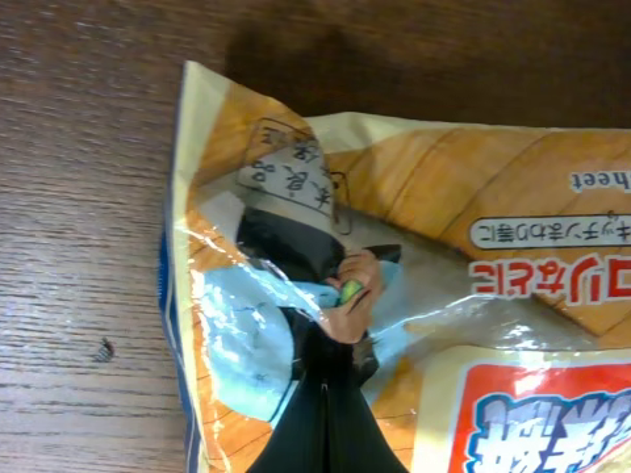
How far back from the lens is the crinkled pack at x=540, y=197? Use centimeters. 8 centimeters
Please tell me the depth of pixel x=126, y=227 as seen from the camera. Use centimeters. 11 centimeters
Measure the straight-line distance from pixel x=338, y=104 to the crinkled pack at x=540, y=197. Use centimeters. 5 centimeters
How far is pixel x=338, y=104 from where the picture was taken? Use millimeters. 100 millimeters
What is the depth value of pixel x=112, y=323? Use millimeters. 126 millimeters
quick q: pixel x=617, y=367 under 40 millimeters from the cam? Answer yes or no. no
